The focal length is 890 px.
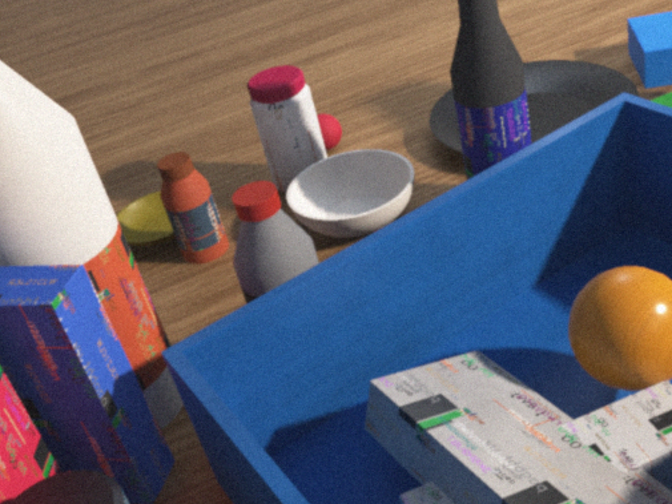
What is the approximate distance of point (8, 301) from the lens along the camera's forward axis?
0.518 meters

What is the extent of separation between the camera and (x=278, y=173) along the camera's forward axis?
2.897 feet

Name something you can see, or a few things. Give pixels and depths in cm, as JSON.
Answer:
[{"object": "bowl", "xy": [351, 192], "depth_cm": 86.2}, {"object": "bottle", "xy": [190, 210], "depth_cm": 79.9}]

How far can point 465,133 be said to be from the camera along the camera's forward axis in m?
0.744

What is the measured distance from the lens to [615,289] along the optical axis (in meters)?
0.533

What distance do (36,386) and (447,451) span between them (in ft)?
0.837

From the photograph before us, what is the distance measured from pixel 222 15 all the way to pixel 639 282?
102.1 centimetres

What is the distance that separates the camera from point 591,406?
0.585 meters

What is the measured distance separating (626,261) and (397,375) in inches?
9.54

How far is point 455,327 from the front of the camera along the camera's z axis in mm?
663

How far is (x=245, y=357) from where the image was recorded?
1.854ft

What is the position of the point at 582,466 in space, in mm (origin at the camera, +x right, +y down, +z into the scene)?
(137, 119, 494)

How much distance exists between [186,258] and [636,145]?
41.4 cm

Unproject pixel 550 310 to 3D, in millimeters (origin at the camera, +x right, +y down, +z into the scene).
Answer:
(162, 44, 669)

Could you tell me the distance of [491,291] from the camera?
66.9 cm
